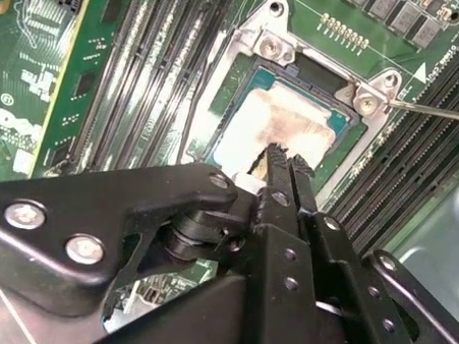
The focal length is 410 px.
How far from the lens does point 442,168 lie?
0.184m

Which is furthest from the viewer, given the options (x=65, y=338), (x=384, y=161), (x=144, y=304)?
(x=144, y=304)

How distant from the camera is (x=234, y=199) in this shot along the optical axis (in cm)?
11.2

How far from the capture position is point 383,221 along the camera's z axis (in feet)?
0.656

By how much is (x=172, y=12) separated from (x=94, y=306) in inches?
4.83

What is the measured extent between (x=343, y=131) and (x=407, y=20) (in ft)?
0.161

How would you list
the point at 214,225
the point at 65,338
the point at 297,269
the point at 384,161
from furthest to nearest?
the point at 384,161
the point at 214,225
the point at 297,269
the point at 65,338

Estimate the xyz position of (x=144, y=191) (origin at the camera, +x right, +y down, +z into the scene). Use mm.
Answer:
(-19, 4, 93)

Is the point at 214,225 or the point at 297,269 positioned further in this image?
the point at 214,225

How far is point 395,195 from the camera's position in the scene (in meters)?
0.191

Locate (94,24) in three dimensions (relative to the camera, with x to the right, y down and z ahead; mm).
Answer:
(-45, -49, 140)

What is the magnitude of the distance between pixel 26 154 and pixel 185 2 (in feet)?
0.337

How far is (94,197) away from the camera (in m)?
0.082

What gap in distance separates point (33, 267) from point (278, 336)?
4.0cm

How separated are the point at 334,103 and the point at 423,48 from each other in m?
0.039

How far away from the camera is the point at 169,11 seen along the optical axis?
15.8 centimetres

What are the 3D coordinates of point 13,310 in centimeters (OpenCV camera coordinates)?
(-3.3, 2.2, 6.3)

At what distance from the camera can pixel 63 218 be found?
7.2cm

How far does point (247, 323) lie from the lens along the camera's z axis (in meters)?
0.070

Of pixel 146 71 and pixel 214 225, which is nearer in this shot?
pixel 214 225

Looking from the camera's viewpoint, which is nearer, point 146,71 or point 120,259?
point 120,259

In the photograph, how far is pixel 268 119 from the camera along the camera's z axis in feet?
0.557

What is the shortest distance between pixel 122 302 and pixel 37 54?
0.463 feet
